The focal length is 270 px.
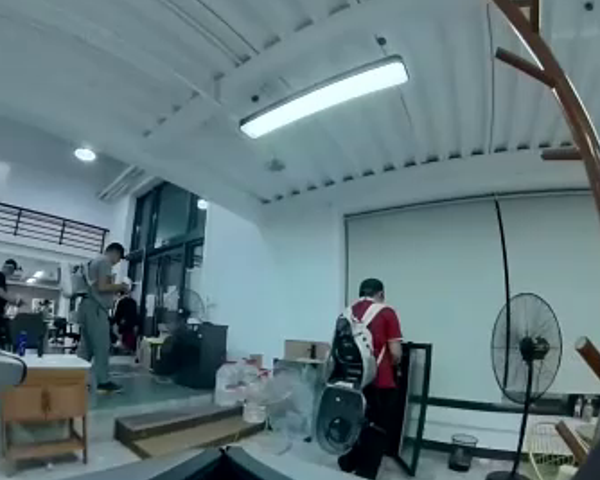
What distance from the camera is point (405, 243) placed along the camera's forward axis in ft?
10.20

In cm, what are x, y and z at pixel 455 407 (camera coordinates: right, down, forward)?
(160.1, 147.8, 224.5)

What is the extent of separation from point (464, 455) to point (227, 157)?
140.66 inches

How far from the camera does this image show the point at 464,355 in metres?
2.46

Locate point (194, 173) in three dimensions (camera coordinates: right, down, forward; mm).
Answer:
(-1126, -781, 2936)

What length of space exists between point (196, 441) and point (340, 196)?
3.06 meters

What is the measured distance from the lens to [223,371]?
2.67m

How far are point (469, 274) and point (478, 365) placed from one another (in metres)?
0.90

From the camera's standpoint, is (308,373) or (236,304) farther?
(236,304)

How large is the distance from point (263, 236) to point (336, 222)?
1.05m

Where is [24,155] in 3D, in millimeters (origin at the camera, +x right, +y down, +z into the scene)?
(-5159, -2118, 3764)

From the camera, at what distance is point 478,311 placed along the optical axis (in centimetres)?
254.5

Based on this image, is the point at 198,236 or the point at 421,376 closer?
the point at 421,376

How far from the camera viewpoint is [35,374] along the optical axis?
0.99 metres

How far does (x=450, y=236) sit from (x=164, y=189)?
5.56 metres

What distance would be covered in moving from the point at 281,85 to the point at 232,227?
247.1 centimetres

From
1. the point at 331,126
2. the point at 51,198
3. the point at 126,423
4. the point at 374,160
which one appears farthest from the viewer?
the point at 51,198

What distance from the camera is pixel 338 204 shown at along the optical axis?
11.358 ft

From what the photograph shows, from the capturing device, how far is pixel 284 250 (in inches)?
143.03

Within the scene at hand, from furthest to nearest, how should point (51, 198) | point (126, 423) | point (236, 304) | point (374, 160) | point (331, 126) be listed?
point (51, 198), point (236, 304), point (374, 160), point (331, 126), point (126, 423)

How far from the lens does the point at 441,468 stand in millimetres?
1711

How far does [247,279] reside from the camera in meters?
3.75

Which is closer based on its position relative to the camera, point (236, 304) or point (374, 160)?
point (374, 160)
